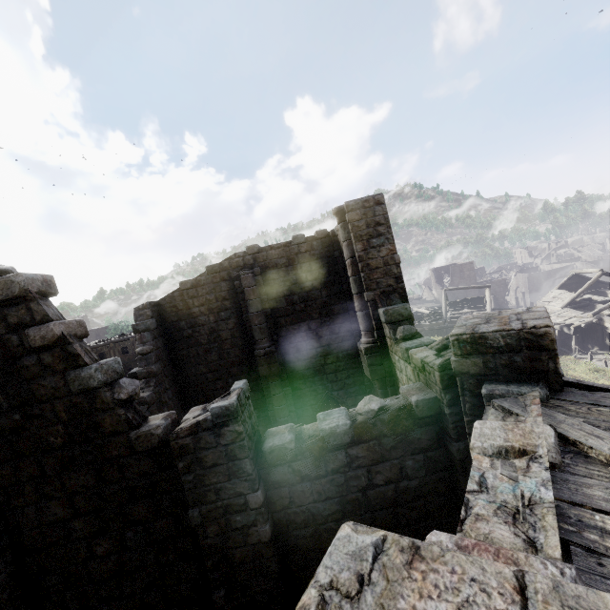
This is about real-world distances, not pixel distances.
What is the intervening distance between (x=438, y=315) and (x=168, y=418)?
36.6 m

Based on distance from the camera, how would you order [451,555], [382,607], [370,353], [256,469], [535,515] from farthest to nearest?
[370,353] → [256,469] → [535,515] → [451,555] → [382,607]

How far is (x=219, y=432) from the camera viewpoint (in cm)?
550

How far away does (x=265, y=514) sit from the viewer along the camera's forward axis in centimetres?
568

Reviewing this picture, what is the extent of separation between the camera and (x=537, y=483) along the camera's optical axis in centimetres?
263

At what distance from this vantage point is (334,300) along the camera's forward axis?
1514 cm

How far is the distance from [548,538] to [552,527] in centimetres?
11

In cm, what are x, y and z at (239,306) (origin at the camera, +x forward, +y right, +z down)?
(1508, -323, 7)

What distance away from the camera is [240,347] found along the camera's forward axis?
15.2 meters

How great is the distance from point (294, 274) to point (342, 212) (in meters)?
5.36

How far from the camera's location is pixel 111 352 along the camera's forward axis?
36.7 m

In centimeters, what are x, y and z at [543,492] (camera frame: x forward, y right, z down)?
(251, 197, 154)

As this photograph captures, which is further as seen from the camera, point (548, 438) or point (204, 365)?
point (204, 365)

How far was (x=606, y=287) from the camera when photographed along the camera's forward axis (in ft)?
118

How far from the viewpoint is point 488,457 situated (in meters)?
3.17

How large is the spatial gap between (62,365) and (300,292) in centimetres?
1050

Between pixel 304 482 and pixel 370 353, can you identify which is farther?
pixel 370 353

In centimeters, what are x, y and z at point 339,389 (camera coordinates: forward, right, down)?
(1547, 176, 428)

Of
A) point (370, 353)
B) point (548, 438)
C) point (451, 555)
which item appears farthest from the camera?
point (370, 353)

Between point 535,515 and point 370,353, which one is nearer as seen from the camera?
point 535,515

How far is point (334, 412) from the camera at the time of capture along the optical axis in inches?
254

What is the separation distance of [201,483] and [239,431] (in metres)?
1.21

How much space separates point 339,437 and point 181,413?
11386 millimetres
